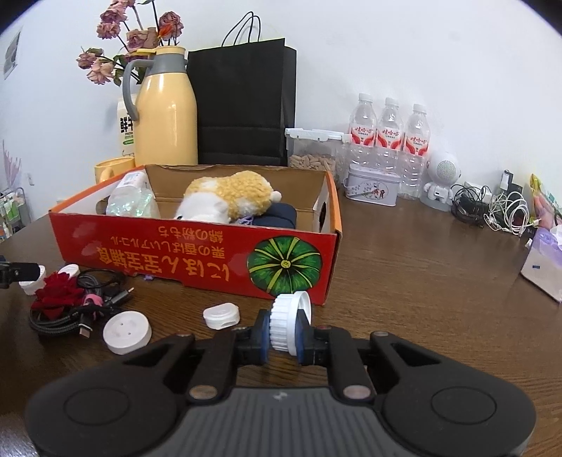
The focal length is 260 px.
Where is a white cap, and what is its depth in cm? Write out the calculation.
Position in the image: (221, 316)
Endpoints: (205, 321), (239, 311)
Span in pixels = √((239 - 205)² + (321 - 311)²) = 35 px
Real span ≈ 2.7 cm
Distance = focal length × real span / span in pixels = 260 × 2.7 / 35 = 20.1 cm
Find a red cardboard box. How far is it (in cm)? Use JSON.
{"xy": [264, 262], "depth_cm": 20.6}
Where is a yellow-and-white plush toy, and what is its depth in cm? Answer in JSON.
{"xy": [211, 207], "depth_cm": 22.9}
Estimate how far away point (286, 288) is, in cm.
21.8
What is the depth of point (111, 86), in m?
0.632
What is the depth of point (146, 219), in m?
0.198
